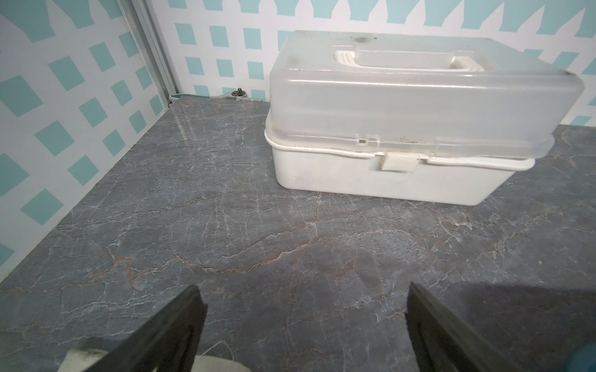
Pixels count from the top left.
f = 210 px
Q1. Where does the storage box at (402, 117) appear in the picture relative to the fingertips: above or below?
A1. Above.

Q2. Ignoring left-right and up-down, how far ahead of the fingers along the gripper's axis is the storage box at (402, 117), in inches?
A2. Approx. 4.6 inches.

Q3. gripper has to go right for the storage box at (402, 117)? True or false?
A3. True

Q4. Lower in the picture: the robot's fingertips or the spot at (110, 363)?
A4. The spot at (110, 363).

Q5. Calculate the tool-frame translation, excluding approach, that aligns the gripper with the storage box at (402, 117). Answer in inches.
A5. Right: 3.4 inches and up: 2.1 inches.

